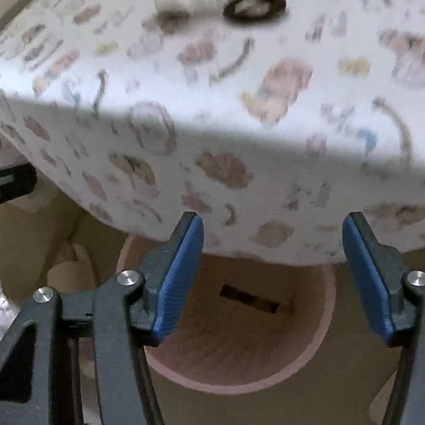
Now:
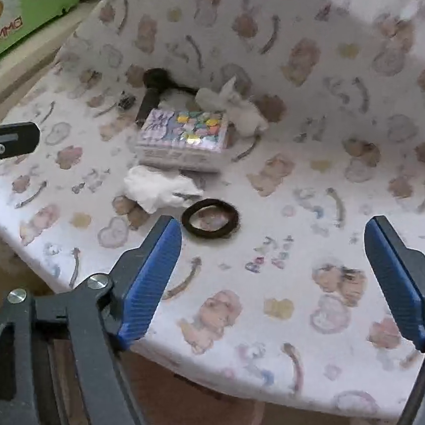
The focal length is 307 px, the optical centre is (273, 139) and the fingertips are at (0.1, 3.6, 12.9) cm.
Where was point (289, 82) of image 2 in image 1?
out of view
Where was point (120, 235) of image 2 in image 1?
[154, 44]
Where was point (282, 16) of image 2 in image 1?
out of view
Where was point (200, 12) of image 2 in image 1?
out of view
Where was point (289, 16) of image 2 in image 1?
out of view
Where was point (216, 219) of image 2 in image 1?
[260, 6]
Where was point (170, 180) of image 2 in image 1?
out of view
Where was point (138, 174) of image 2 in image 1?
out of view
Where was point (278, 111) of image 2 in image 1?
out of view
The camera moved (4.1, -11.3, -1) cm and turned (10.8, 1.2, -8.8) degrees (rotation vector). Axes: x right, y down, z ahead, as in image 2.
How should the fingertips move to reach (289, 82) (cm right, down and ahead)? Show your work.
Same point in image 1: out of view, so can't triangulate
Depth by eye ≈ 28.1 cm
Right of the camera = (x - centre x) * depth / focal length = (289 - 273) * 28.1 / 307 = 1.5 cm
Down from the camera = (y - centre y) * depth / focal length = (82 - 139) * 28.1 / 307 = -5.2 cm
From the fingertips = (right, down, depth) - fingertips = (1.5, -5.2, 28.1) - (0.1, 3.6, 12.9) = (1.4, -8.8, 15.2) cm
Would closing now pinch that exact spot? no
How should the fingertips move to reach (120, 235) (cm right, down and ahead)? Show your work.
Same point in image 1: (154, 44)
Lens distortion: too large to triangulate
Depth by eye ≈ 20.6 cm
Right of the camera ≈ -11.7 cm
Down from the camera ≈ 7.4 cm
From the fingertips = (right, down, depth) - fingertips = (-11.7, 7.4, 20.6) - (0.1, 3.6, 12.9) = (-11.8, 3.8, 7.7) cm
Would closing now pinch that exact spot? no
